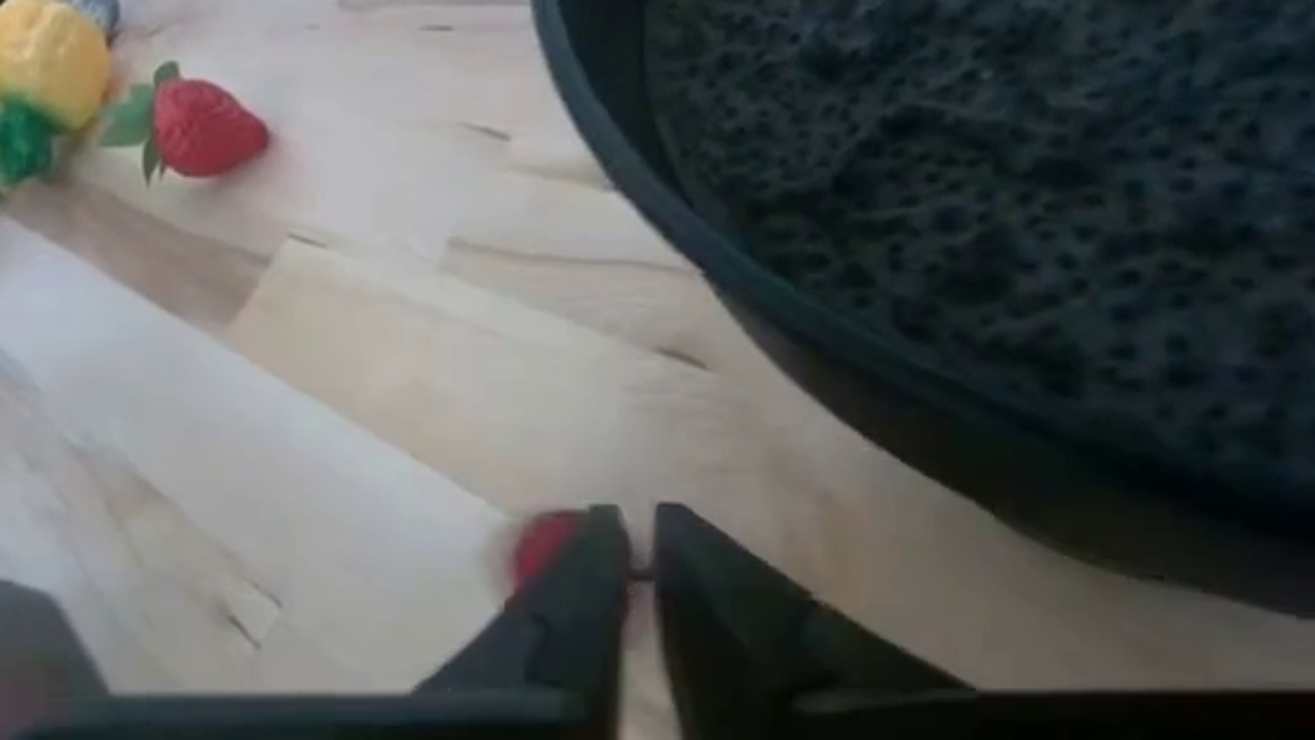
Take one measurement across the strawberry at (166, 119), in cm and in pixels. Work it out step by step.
Physical size ≈ 4.1 cm
Opposite edges: (129, 90), (229, 169)
Apparent size = sqrt((229 - 129)^2 + (169 - 90)^2) = 127 px
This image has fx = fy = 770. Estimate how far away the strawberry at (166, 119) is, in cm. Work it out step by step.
Distance from the camera = focal length * physical size / apparent size = 770 * 4.1 / 127 = 24.9 cm
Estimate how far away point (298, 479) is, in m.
0.19
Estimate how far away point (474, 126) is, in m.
0.21
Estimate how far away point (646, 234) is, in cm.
17.0
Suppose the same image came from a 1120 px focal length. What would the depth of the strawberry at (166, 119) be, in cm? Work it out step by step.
Distance from the camera = focal length * physical size / apparent size = 1120 * 4.1 / 127 = 36.2 cm
